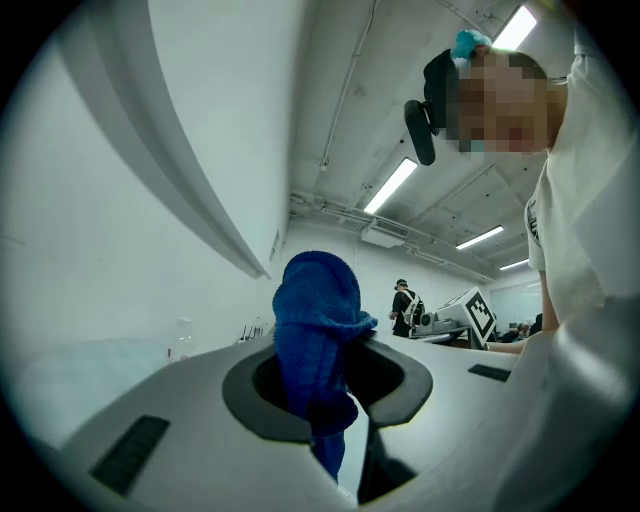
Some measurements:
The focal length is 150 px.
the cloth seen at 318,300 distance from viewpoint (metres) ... 0.08
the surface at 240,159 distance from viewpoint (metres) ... 0.70
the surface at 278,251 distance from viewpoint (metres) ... 2.92
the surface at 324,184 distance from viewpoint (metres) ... 2.71
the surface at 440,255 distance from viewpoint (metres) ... 3.67
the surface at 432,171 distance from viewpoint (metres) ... 2.03
